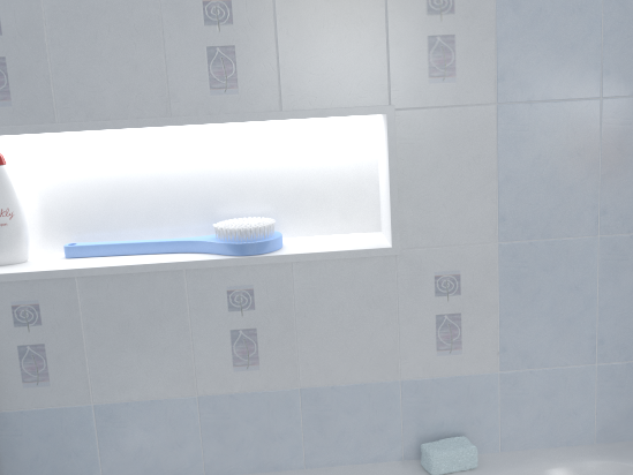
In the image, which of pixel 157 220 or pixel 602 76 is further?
pixel 157 220

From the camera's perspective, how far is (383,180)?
100 inches

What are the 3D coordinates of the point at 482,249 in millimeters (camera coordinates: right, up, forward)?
(405, -30, 2487)

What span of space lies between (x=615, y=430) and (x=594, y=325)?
0.30 metres

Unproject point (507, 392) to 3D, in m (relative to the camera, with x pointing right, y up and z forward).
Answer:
(0.49, -0.39, 2.56)

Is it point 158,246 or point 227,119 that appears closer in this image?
point 227,119

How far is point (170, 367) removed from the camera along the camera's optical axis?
249 centimetres

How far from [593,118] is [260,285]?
0.89 meters

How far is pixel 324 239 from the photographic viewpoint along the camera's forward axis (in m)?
2.61

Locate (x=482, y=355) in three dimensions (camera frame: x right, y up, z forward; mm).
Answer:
(417, -296, 2539)

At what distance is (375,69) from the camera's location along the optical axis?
2387 mm

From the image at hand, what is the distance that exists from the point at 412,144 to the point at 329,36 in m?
0.31

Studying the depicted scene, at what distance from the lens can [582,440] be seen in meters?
2.60

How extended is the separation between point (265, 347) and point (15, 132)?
2.50 ft

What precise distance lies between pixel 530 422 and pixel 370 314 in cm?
51

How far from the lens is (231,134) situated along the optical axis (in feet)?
8.48

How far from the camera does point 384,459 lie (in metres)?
2.58

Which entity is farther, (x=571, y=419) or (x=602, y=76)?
(x=571, y=419)

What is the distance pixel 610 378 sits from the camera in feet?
8.44

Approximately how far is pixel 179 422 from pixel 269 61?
2.95 ft

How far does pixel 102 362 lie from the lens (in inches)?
97.6
